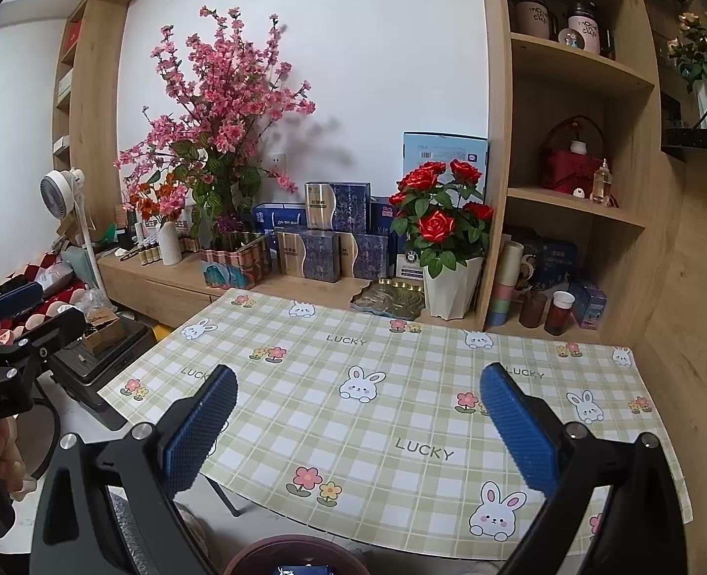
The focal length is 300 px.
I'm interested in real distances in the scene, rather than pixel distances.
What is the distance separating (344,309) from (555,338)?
62.8 cm

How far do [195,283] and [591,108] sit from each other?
1.58m

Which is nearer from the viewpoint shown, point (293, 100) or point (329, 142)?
point (293, 100)

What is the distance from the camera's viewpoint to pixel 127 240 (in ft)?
4.69

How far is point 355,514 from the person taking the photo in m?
0.33

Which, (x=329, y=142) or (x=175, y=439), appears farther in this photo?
(x=329, y=142)

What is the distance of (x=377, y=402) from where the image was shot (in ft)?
1.73

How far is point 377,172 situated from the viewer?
105.0 centimetres

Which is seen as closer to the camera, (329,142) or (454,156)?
(454,156)

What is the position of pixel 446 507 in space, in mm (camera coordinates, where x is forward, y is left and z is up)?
(329, -128, -308)

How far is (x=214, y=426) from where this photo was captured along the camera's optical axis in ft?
0.30

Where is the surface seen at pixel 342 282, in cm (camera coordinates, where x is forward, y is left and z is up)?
(105.0, 3.9, 1.9)

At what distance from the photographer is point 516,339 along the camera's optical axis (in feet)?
2.23

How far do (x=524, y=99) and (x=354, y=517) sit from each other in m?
1.15

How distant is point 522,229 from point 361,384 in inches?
28.70

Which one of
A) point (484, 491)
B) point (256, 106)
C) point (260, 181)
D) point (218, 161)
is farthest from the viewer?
point (260, 181)

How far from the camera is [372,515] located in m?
0.33

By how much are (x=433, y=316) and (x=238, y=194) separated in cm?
97.2

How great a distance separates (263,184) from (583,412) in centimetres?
135.1

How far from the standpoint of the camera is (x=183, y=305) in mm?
1113

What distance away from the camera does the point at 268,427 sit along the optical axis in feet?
1.53

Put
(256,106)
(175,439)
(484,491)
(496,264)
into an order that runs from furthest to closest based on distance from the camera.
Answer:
(256,106), (496,264), (484,491), (175,439)

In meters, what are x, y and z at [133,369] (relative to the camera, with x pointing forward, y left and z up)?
(0.556, 0.516, -0.194)
